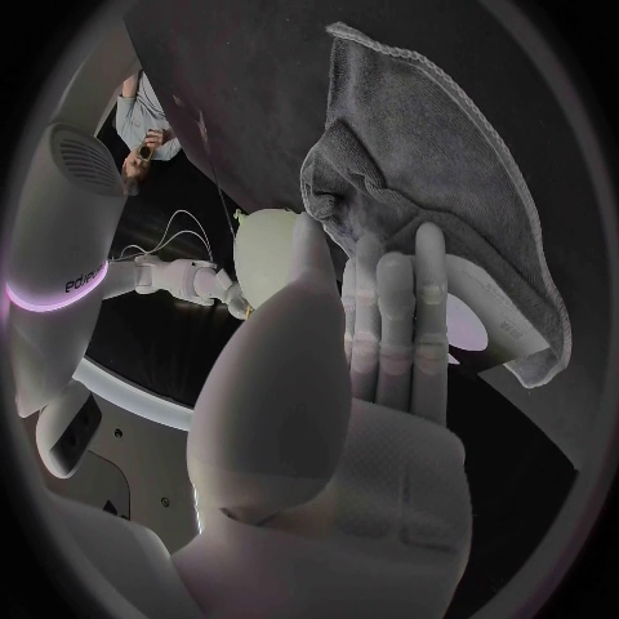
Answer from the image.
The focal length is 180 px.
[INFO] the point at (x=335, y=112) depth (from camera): 7 centimetres
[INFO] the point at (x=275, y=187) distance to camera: 26 centimetres
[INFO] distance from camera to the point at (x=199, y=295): 47 centimetres
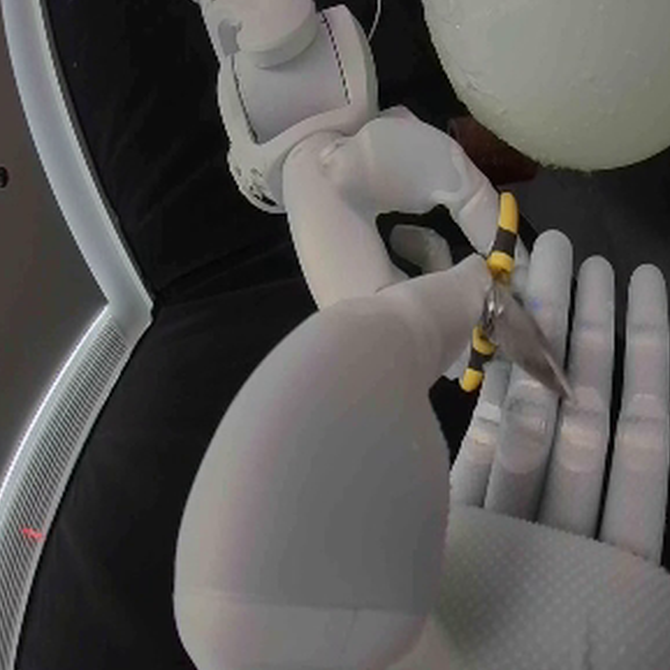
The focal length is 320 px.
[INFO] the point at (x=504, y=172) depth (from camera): 34 centimetres
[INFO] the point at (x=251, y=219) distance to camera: 121 centimetres
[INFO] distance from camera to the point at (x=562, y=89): 8 centimetres
